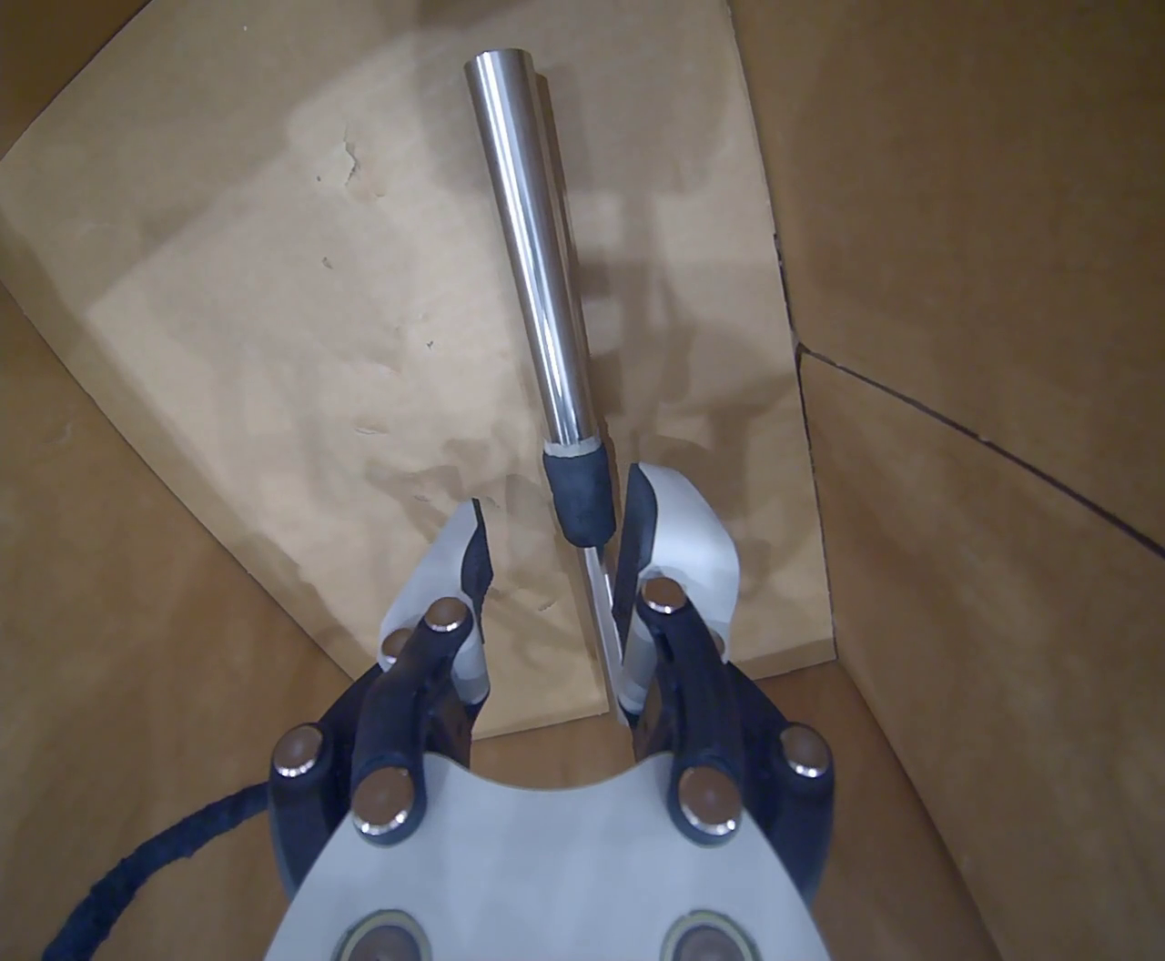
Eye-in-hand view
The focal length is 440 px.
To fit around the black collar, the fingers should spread 0.7 inches.
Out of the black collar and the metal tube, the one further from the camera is the black collar.
